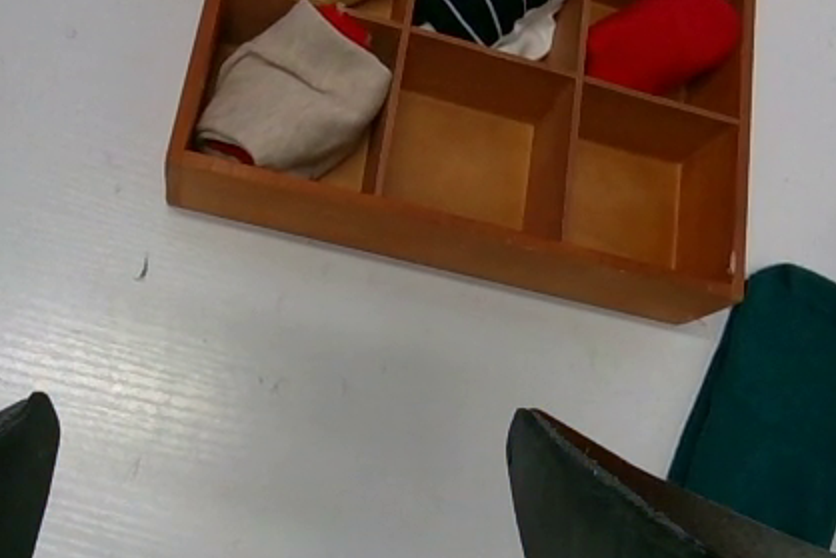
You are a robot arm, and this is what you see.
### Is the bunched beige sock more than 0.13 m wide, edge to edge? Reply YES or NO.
NO

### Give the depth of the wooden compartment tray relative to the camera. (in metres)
Approximately 0.342 m

